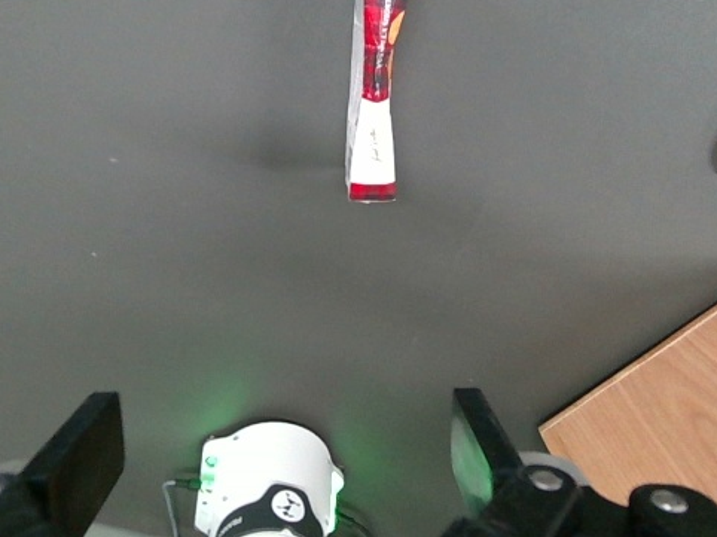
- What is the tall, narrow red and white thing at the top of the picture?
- It looks like a slim product box or packet, partly cut off by the top edge.
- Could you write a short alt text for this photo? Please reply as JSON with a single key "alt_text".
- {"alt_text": "View past black gripper parts and a white device with a green glow, toward a red and white package on a plain grey surface."}
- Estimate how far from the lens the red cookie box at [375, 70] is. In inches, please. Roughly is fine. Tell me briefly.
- 18 inches from the camera.
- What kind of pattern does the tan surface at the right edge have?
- Wood grain
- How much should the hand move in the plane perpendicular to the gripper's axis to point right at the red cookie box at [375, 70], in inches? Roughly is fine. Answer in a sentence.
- Translate 2 inches to the right and 4 inches up.
